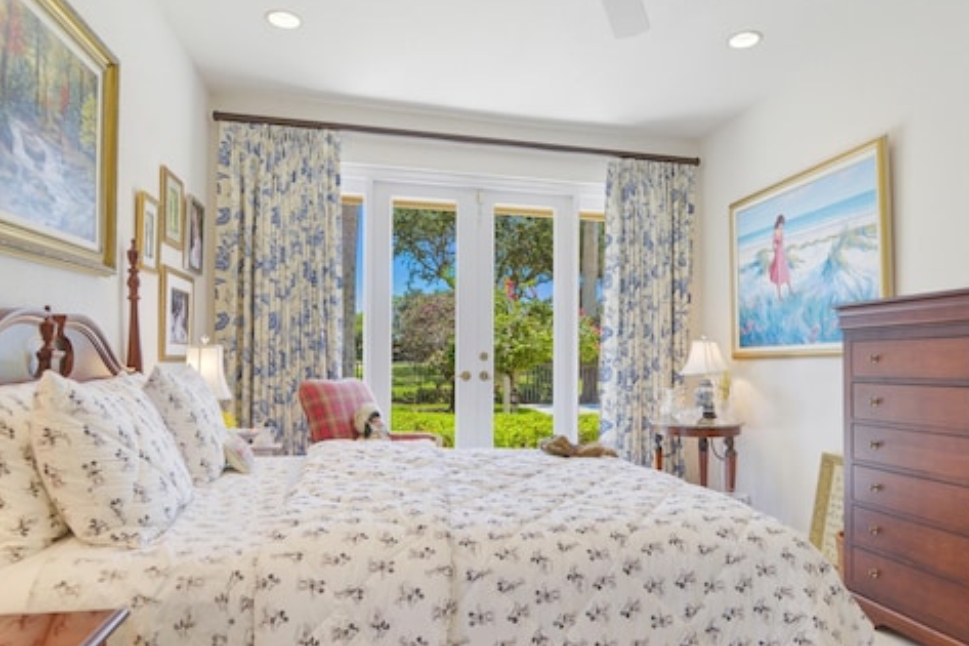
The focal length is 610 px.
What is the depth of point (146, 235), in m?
2.85
